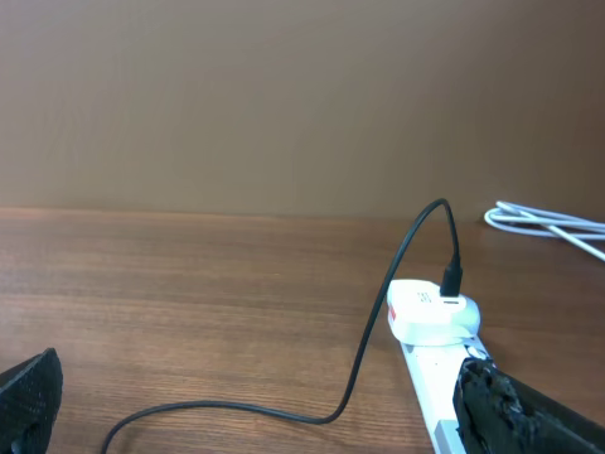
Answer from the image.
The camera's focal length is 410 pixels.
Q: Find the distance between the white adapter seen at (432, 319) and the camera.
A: I'd estimate 33.0 cm.
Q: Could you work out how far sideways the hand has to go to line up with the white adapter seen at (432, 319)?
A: Something like 13.9 cm right.
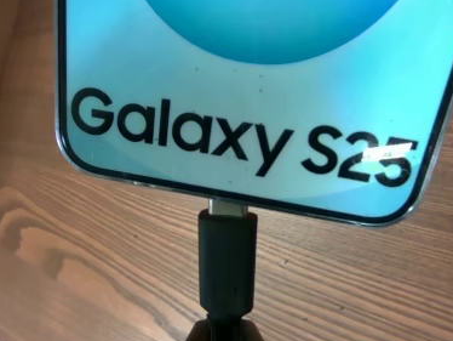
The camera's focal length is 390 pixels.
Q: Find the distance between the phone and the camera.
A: I'd estimate 6.6 cm.
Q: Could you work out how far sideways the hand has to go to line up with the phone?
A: Something like 0.6 cm right.
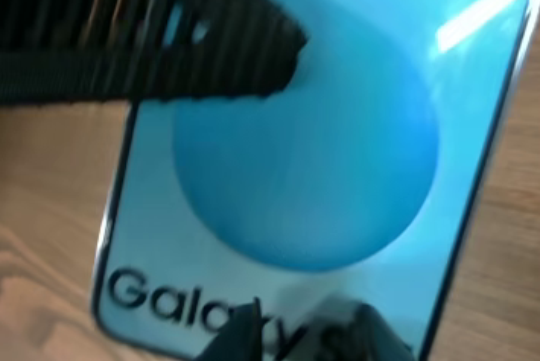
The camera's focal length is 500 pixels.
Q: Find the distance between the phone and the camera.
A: I'd estimate 9.5 cm.
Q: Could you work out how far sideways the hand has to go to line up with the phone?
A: Something like 0.3 cm left.
